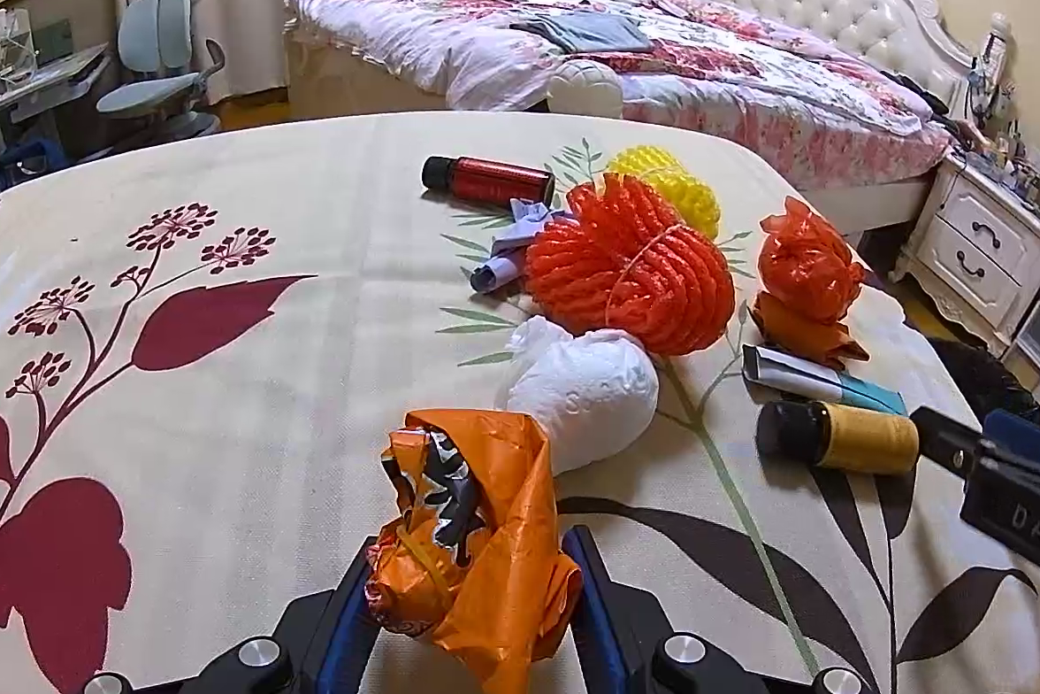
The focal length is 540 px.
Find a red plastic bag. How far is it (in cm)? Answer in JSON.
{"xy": [809, 268], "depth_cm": 18.2}
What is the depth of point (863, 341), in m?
0.227
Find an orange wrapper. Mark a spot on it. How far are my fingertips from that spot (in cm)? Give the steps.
Where the fingertips would meet: pixel (469, 556), depth ≈ 13.1 cm
Orange wrapper: pixel (470, 564), depth ≈ 9.5 cm
Forward = object depth − fingertip depth = 9.5 − 13.1 = -3.6 cm
Right of the fingertips ≈ 0.0 cm
Down from the fingertips ≈ -0.8 cm
Total distance = √(forward² + right² + down²) = √((-3.6)² + 0.0² + (-0.8)²) = 3.7 cm
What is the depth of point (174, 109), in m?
1.885
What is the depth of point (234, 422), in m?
0.175
